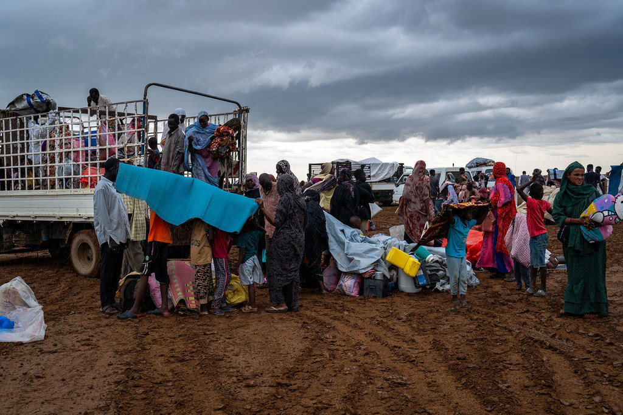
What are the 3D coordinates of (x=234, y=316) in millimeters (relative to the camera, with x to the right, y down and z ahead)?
(-939, 1325, 6281)

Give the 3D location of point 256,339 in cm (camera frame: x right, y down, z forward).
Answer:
(-57, 136, 531)

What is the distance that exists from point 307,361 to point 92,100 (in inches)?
281

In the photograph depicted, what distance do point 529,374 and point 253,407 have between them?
7.69 feet

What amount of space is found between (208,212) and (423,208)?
490 centimetres

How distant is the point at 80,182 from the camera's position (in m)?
8.69

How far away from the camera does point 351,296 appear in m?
7.55

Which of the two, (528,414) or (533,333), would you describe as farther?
(533,333)

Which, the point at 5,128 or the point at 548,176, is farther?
the point at 548,176

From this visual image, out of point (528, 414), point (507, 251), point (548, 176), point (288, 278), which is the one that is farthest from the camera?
point (548, 176)

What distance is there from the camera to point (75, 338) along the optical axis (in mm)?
5336

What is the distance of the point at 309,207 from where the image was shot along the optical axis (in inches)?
304

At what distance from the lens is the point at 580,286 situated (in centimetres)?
600

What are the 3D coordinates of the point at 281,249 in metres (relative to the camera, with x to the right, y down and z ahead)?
(-0.37, 0.52, 6.40)

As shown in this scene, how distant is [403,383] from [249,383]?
4.16ft

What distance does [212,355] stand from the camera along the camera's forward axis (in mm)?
4891

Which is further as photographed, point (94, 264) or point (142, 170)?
point (94, 264)

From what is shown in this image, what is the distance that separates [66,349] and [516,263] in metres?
6.18

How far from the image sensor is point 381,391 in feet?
13.4

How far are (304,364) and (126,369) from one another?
1574mm

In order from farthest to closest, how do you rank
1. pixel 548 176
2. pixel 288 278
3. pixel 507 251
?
pixel 548 176
pixel 507 251
pixel 288 278

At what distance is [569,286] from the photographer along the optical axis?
20.0 ft

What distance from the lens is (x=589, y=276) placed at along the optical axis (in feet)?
19.6
